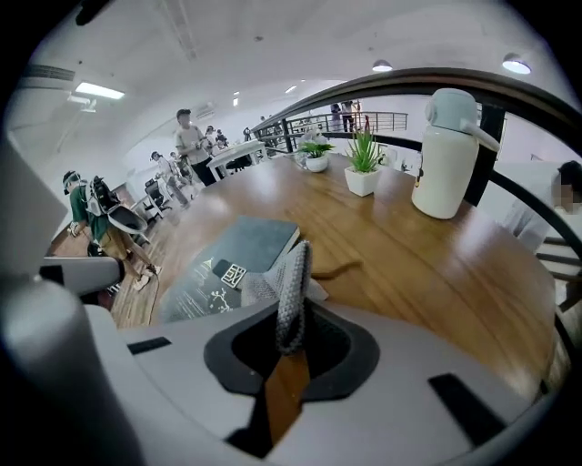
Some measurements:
Distance, the notebook located at (227, 256) to pixel (241, 194), in centimeters? Round it. Leave out the unit. -> 25
Which is farther away in this picture, the cloth located at (293, 283) or pixel (241, 194)? -> pixel (241, 194)
closest to cam between the notebook located at (227, 256) and pixel (356, 277)? -> pixel (356, 277)
Is it the case that pixel (366, 231) lies farther from the camera than pixel (243, 296)? -> yes
Pixel (356, 198) — depth, in centimeters? Round it. Leave out the unit. -> 23
Not the pixel distance, the real one: how far is pixel (366, 231) from the cloth located at (293, 283), in centimeters? Round it. Leave out the unit. -> 14
From where the camera is, is pixel (211, 187) the more distant one compared to pixel (329, 285)? -> yes
